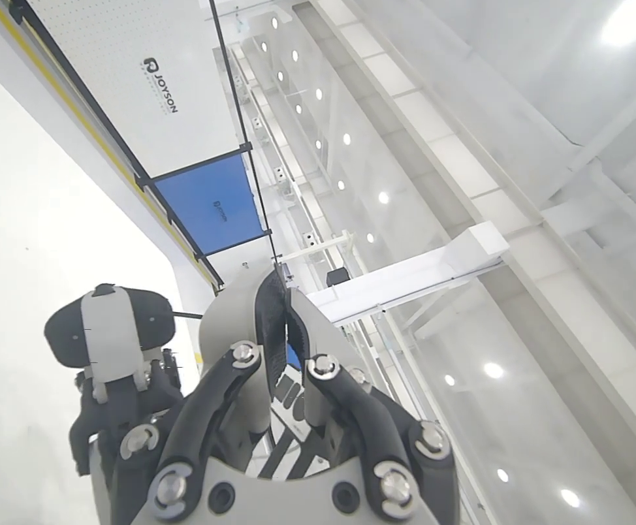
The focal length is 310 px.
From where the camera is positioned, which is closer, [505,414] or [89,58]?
[89,58]

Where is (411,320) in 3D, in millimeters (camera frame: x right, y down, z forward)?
(1485, 948, 4861)

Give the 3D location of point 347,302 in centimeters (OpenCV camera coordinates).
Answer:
(33.6, 46.9, 342.0)

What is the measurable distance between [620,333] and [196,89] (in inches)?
150.21

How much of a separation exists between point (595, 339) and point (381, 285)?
183.8 centimetres

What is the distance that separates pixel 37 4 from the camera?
4.405 feet

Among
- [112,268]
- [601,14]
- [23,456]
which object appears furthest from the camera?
[601,14]

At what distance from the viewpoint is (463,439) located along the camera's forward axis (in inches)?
172.64

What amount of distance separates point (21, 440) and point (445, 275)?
3622 mm

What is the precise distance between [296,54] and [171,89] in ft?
16.368

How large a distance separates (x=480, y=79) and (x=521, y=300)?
2.370 m

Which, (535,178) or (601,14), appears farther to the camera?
(535,178)

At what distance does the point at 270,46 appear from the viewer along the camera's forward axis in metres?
6.446

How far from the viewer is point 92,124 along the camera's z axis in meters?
1.783

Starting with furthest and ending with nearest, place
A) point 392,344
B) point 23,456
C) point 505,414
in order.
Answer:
point 392,344 → point 505,414 → point 23,456

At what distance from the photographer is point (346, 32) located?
14.701 ft

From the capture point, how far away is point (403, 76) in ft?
13.578

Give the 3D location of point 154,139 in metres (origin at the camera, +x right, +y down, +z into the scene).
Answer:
(-1.166, -0.877, 2.057)

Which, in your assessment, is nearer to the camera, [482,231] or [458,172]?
[482,231]

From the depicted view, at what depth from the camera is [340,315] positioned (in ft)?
11.071

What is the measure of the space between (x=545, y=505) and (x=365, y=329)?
3.205m

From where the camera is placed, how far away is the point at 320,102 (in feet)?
18.572

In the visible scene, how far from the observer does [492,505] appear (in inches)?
160.25
